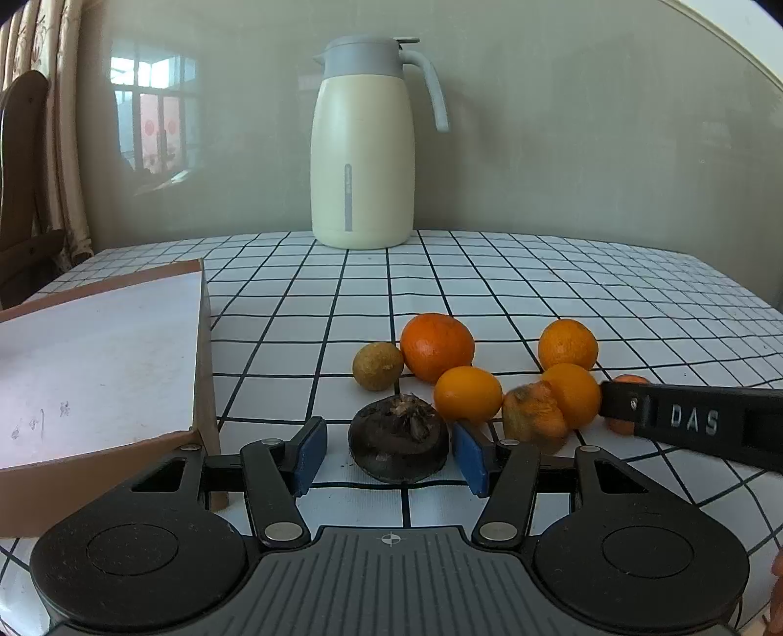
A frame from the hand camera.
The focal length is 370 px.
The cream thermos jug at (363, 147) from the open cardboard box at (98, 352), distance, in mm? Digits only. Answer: 339
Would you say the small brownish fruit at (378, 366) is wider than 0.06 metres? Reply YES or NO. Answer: NO.
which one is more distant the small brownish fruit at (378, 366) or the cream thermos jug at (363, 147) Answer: cream thermos jug
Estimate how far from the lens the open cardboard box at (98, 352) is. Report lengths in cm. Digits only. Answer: 21.9
